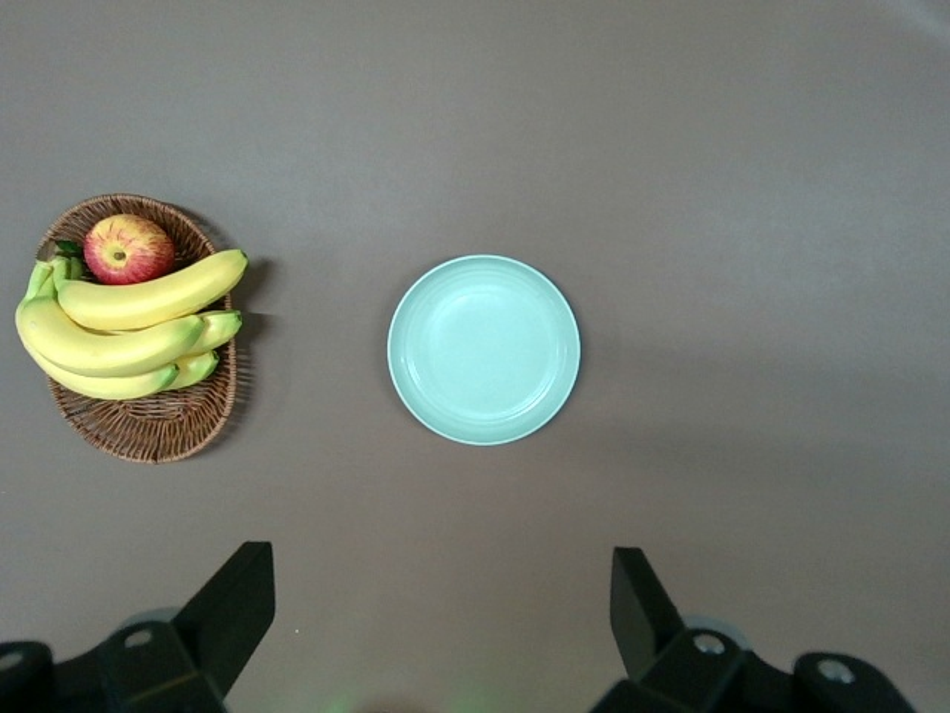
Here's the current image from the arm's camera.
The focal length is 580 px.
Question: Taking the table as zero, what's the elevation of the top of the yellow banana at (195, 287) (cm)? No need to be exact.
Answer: 9 cm.

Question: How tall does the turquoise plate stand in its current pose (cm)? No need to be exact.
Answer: 2 cm.

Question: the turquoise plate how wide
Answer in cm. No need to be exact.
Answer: 20 cm.

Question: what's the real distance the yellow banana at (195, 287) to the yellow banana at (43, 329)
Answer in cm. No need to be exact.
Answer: 14 cm.

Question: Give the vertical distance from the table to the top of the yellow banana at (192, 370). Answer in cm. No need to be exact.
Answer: 6 cm.

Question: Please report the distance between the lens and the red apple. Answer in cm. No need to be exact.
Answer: 54 cm.

